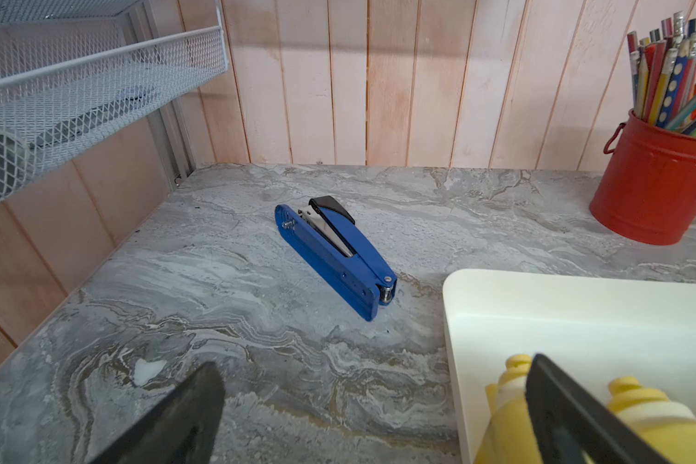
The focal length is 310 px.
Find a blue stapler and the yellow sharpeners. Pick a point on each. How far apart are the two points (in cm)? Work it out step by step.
Blue stapler: pixel (335, 261), depth ≈ 26.3 cm
Yellow sharpeners: pixel (634, 389), depth ≈ 14.2 cm
Difference across the image ≈ 15.6 cm
Depth difference = 26.3 - 14.2 = 12.1 cm
Straight-line distance = √(difference across the image² + depth difference²) = √(15.6² + 12.1²) = 19.7 cm
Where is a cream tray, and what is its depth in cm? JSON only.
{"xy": [563, 308], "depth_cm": 24.8}
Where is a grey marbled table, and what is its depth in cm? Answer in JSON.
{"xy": [226, 303], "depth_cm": 26.3}
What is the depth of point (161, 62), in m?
0.270
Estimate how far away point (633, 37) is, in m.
0.296
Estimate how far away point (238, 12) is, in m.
0.409
